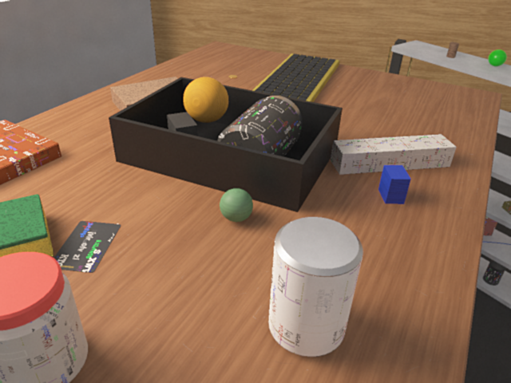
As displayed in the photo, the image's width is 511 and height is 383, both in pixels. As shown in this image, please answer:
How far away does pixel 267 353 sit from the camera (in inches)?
15.59

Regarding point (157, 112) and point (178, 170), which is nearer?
point (178, 170)

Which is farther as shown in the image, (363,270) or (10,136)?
(10,136)

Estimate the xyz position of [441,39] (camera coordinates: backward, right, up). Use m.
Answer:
(-3.041, 1.317, 1.074)

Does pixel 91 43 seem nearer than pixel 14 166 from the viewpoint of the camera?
No

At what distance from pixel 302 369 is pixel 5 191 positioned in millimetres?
470

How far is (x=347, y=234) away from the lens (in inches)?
14.56

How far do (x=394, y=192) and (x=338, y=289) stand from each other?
28.6 centimetres

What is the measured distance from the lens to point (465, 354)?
402 mm

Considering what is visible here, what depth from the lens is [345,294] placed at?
1.164 ft

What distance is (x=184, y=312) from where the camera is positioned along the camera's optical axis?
1.419 ft

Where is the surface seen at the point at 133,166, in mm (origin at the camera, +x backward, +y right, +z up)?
(-661, -187, 39)

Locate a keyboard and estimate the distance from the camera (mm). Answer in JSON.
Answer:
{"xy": [299, 77], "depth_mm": 972}

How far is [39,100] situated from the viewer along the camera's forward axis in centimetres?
107.2

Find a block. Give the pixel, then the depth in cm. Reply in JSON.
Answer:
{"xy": [394, 184], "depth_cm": 58.3}

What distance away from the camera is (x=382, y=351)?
1.319 ft

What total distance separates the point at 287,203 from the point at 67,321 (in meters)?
0.32

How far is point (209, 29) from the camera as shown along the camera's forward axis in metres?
3.18

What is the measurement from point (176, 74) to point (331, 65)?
37.9 cm
